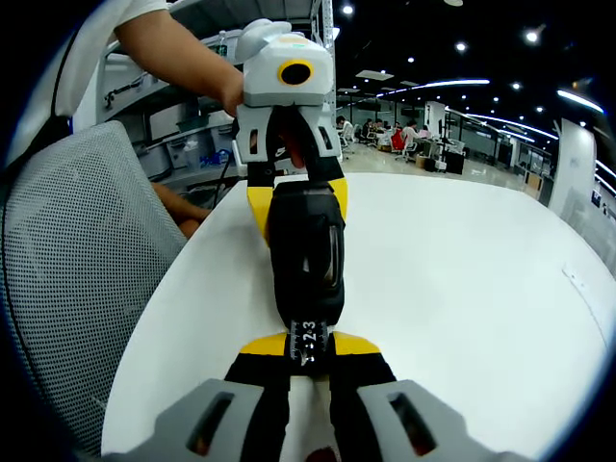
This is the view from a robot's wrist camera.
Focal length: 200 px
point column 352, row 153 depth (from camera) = 4.66 m
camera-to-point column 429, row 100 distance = 4.25 m
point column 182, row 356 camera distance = 0.11 m
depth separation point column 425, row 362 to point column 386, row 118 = 4.97 m
